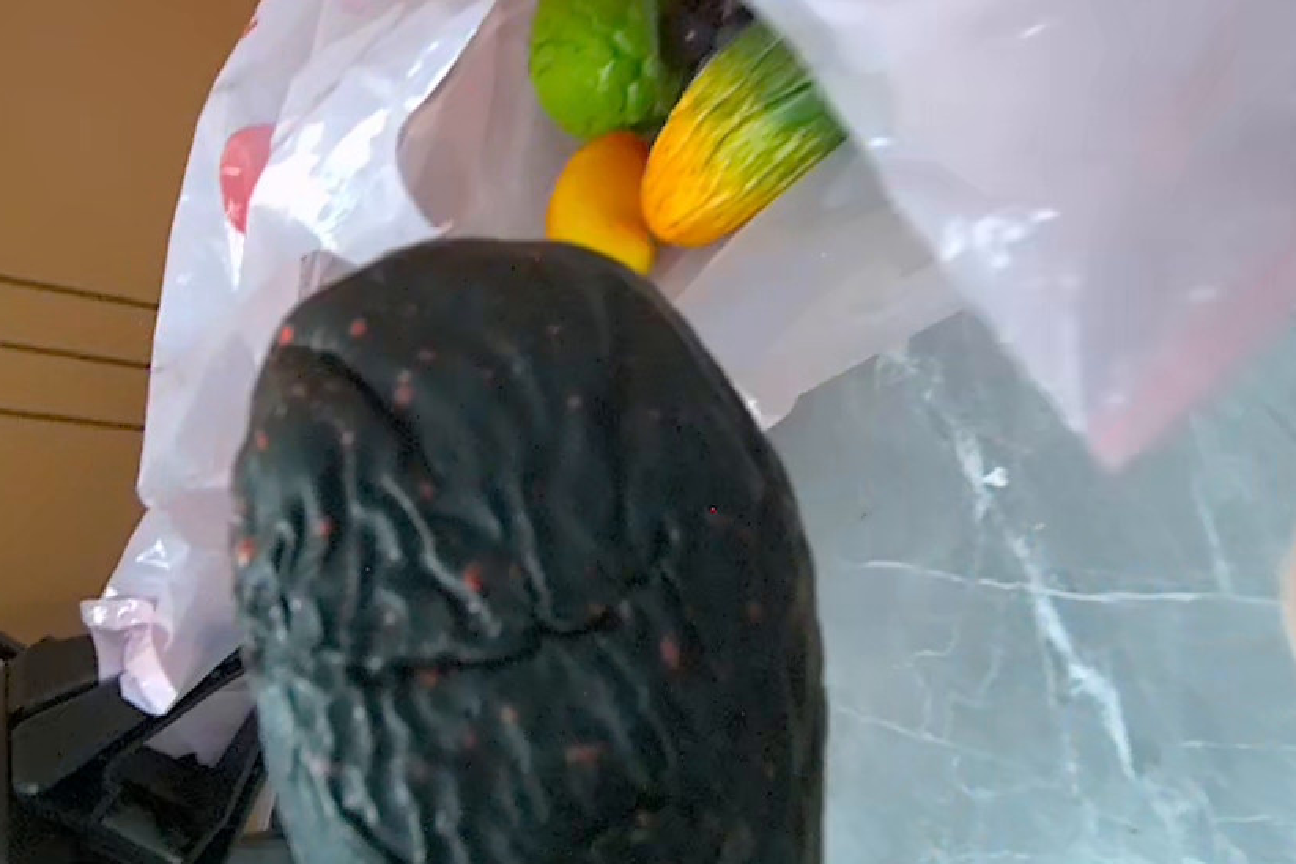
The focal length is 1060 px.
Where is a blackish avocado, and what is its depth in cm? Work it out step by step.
Location: (525, 575)
Opposite edges: (282, 813), (823, 710)
Span in pixels = √((823 − 282)² + (813 − 710)²) = 551 px
True span ≈ 4.6 cm
Distance from the camera = focal length × true span / span in pixels = 1060 × 4.6 / 551 = 8.8 cm
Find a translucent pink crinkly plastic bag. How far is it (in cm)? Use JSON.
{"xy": [1101, 30], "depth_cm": 14.8}
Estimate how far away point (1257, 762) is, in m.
0.256
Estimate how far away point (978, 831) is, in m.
0.314
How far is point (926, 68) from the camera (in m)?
0.172
